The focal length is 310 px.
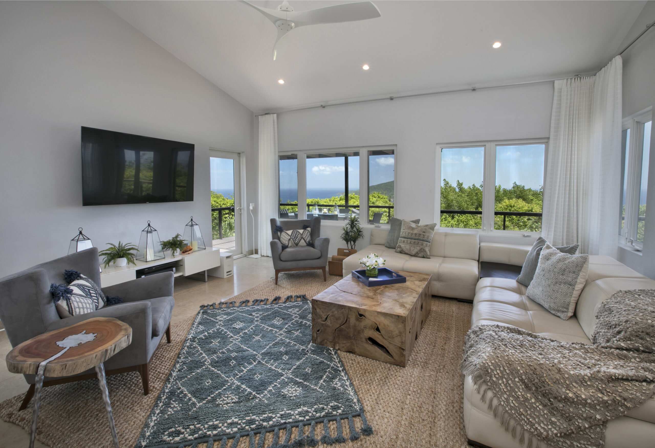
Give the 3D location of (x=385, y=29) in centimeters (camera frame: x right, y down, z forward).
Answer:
(64, -215, 338)

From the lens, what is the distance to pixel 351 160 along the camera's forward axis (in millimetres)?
5402

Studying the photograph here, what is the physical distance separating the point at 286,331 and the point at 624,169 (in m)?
3.84

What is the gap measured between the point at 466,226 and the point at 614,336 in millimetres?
3148

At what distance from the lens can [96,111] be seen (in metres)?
3.55

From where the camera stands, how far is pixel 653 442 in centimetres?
130

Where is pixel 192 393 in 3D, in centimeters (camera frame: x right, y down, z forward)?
(-88, 111, 201)

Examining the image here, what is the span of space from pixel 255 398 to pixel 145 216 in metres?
3.21

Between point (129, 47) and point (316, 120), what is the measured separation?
2.83 meters

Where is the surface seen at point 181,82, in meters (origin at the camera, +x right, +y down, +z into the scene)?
(-2.15, -2.09, 4.54)

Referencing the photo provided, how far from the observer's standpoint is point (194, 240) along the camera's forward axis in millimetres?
4609

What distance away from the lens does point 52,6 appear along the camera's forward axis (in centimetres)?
312

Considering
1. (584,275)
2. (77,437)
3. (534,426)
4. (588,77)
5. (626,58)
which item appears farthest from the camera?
(588,77)

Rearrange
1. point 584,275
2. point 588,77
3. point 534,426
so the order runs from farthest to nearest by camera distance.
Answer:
point 588,77 → point 584,275 → point 534,426

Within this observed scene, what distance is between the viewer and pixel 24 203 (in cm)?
301

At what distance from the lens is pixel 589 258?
240 centimetres

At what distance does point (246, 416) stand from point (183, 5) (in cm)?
407

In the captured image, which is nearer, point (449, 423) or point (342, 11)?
point (449, 423)

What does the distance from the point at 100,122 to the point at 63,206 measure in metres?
1.05

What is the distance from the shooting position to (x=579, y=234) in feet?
12.4

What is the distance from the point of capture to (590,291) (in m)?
2.08

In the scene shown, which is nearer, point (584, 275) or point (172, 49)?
point (584, 275)

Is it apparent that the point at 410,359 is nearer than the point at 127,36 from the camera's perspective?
Yes
